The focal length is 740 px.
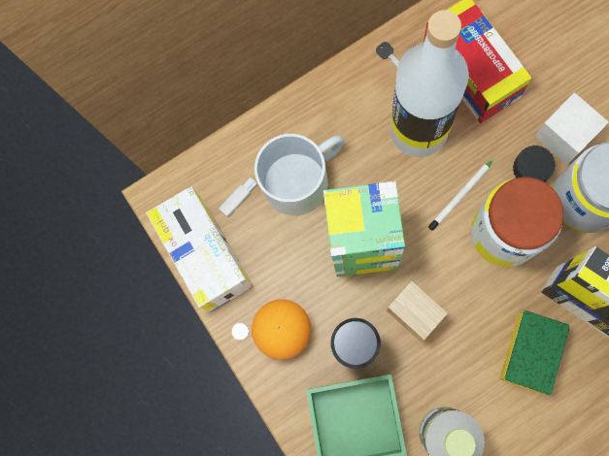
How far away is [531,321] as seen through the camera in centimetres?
87.0

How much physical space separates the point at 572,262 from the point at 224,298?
408 millimetres

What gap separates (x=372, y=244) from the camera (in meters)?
0.76

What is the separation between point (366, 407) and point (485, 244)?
0.795 feet

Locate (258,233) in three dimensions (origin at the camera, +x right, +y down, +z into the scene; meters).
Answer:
(-0.058, 0.007, 0.952)

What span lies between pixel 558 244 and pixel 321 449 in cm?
38.5

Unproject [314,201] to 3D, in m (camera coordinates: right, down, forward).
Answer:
(0.012, -0.033, 0.914)

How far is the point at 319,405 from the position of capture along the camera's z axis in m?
0.90

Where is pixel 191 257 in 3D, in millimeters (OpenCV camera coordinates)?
(-132, 35, 878)

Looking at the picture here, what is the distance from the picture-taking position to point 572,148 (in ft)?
2.92

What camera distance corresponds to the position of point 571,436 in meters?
0.88

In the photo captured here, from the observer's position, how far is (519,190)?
31.75 inches

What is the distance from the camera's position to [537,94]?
96.0cm

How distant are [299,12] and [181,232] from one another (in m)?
0.55

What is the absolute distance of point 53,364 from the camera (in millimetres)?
1892

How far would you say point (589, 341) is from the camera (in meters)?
0.90
